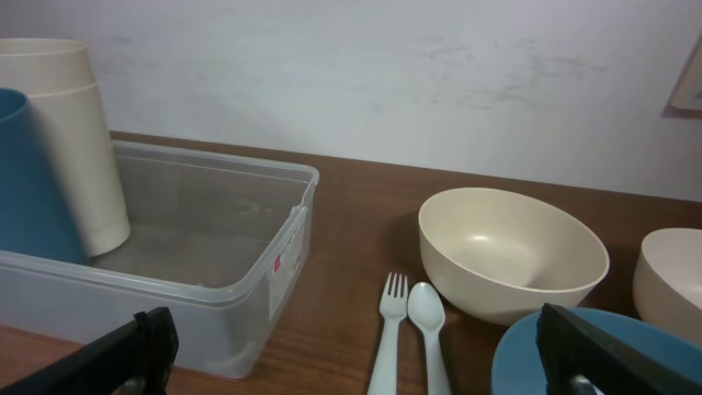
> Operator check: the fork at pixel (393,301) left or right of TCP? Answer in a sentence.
With the gripper as reference, the fork at pixel (393,301) sits to the right.
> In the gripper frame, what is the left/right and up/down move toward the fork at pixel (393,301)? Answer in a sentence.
The alignment correction needed for the fork at pixel (393,301) in the gripper's frame is 1.6 in right and 6.1 in down.
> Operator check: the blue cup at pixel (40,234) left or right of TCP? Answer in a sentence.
With the gripper as reference, the blue cup at pixel (40,234) sits to the left.
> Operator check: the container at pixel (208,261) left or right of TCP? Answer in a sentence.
With the gripper as reference, the container at pixel (208,261) sits to the left.
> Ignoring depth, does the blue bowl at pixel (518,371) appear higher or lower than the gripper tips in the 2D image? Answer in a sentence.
The blue bowl at pixel (518,371) is lower in the 2D image.
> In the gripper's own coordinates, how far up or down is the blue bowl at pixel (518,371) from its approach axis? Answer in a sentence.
For the arm to point straight at the blue bowl at pixel (518,371), its up/down shift in the end effector's frame is 4.9 in down.
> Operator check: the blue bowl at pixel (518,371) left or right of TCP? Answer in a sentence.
With the gripper as reference, the blue bowl at pixel (518,371) sits to the right.
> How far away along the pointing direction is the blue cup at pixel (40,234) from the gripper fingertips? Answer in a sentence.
Moving straight along its axis, the tool tip reaches the level of the blue cup at pixel (40,234) after 6.3 in.
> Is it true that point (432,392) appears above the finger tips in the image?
No.
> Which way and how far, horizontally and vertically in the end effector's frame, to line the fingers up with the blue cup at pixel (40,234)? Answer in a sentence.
The in-plane displacement from the gripper axis to the blue cup at pixel (40,234) amounts to 9.4 in left and 2.7 in down.
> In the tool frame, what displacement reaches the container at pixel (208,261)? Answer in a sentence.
Measured from the fingertips in the gripper's frame, the container at pixel (208,261) lies 5.8 in left, 5.8 in down and 9.4 in forward.
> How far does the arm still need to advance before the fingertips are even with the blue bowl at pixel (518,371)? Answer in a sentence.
The gripper's remaining advance to be level with the blue bowl at pixel (518,371) is 3.5 in.
